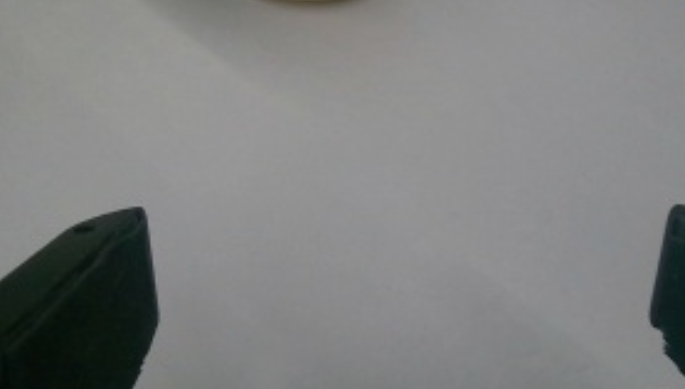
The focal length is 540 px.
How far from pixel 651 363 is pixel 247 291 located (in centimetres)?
12.7

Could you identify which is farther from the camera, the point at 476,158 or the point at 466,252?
the point at 476,158

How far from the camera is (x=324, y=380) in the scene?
148 millimetres

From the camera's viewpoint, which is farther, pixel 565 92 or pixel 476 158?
pixel 565 92

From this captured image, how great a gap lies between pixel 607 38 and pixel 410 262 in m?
0.20

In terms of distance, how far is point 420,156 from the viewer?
0.21 meters

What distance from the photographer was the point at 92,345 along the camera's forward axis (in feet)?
0.24

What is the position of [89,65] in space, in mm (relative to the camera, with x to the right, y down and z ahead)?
(-102, -52, 218)

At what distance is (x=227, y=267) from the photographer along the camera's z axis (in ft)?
0.55

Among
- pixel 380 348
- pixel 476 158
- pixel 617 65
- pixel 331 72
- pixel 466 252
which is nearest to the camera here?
pixel 380 348

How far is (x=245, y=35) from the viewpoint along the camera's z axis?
9.68 inches

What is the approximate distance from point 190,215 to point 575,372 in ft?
0.42

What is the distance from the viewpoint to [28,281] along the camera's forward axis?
0.07 meters

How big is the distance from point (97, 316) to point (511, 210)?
15.7cm

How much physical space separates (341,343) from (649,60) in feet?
0.78

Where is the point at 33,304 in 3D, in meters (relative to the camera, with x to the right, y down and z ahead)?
(-0.037, 0.013, 0.064)

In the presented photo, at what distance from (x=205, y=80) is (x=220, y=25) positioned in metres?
0.04

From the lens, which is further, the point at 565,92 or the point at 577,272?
the point at 565,92

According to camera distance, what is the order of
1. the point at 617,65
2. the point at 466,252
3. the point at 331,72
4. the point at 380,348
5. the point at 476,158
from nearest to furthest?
1. the point at 380,348
2. the point at 466,252
3. the point at 476,158
4. the point at 331,72
5. the point at 617,65

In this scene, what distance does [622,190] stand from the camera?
214 millimetres

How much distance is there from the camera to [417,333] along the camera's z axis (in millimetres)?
161

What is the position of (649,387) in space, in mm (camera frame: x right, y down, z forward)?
(93, 58, 159)

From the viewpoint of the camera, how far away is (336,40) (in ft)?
0.83
